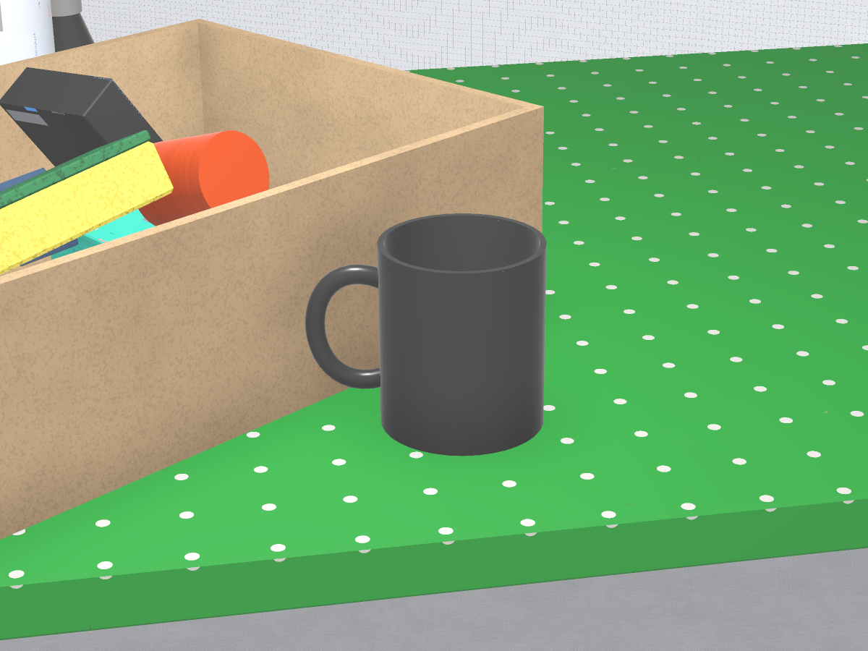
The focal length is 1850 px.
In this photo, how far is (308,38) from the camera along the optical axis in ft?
15.288

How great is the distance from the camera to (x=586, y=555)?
2.792 ft

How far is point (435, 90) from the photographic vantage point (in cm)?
107.9

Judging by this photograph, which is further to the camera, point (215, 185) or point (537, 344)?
point (215, 185)

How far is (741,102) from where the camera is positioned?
1456 mm

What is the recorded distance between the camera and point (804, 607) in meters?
2.539

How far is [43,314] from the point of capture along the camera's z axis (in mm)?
818

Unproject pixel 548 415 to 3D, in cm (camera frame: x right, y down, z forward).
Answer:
(5.9, 4.6, 94.7)

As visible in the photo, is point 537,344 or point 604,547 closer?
point 604,547

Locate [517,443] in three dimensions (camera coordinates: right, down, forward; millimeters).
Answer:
(41, 58, 915)

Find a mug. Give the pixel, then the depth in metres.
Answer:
[450,332], 0.881 metres

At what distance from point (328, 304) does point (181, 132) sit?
32.5cm

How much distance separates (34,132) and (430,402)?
337 mm

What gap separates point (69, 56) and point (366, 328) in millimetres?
307

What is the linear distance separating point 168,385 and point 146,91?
1.207ft

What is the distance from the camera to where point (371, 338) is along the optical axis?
0.981m

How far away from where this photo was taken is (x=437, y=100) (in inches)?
42.54

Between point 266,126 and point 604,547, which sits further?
point 266,126
